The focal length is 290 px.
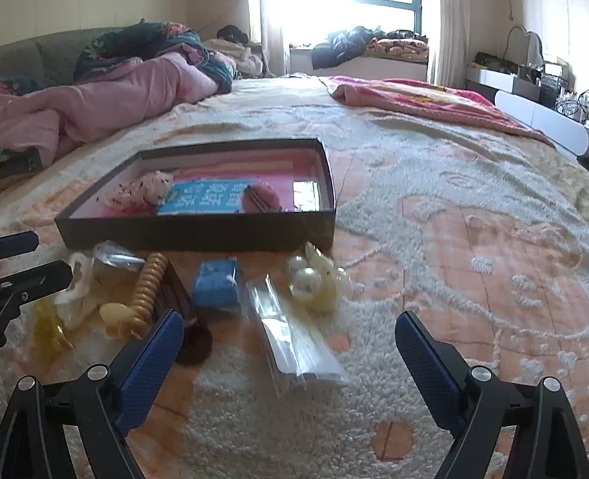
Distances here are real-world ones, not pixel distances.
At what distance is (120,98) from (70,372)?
0.859 m

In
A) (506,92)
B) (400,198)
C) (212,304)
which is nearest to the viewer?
(212,304)

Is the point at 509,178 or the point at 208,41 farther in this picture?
the point at 208,41

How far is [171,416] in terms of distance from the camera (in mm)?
126

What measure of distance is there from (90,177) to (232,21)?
2.688m

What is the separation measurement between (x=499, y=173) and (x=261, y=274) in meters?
0.431

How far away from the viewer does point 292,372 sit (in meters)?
0.127

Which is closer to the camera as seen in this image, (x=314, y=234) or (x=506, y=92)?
(x=314, y=234)

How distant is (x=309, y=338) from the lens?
15.8cm

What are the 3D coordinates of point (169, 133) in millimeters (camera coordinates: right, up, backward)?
(-304, 260, -618)

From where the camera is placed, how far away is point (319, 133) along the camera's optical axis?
0.547 m

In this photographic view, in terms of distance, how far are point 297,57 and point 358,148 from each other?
2560 millimetres

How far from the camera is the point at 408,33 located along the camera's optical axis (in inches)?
88.70

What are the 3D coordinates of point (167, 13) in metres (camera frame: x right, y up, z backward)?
(-1.198, 2.156, -1.875)

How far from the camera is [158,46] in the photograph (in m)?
1.024

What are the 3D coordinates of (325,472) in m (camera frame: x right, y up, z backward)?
(0.016, -0.114, -0.105)

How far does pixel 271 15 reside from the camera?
6.662ft

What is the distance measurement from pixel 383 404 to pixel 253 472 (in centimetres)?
7.8

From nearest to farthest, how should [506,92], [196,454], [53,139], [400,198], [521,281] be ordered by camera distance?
[196,454], [521,281], [400,198], [53,139], [506,92]

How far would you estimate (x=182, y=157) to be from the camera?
1.385 ft

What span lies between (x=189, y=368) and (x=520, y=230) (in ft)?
1.191

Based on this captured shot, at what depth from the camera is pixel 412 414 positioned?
0.125 m

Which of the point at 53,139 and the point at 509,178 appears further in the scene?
the point at 53,139
